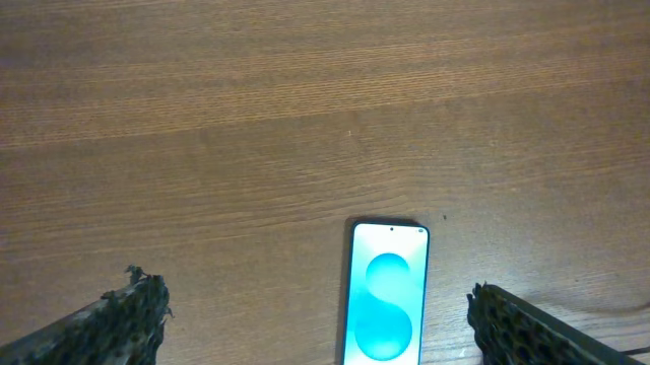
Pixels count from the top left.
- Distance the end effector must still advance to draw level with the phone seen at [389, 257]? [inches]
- 7.2 inches
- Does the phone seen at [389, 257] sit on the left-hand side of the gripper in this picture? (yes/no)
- no
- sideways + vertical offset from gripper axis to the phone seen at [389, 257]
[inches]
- right by 2.4 inches / down by 5.2 inches
